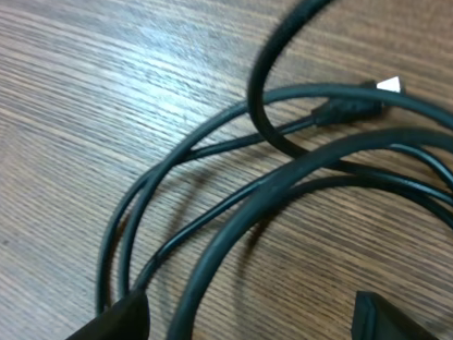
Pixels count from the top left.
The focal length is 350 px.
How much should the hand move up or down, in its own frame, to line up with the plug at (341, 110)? 0.04 meters up
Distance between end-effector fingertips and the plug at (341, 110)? 0.07 meters
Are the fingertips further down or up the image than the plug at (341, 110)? down
